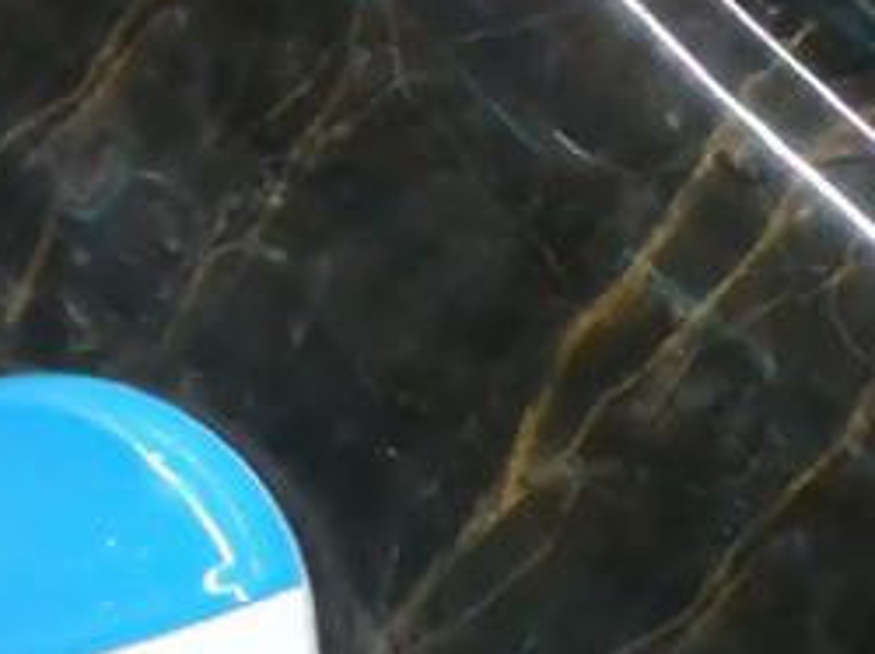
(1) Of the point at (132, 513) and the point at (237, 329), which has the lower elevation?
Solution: the point at (237, 329)
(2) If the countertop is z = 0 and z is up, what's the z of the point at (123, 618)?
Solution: 25 mm
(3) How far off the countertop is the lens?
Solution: 279 mm
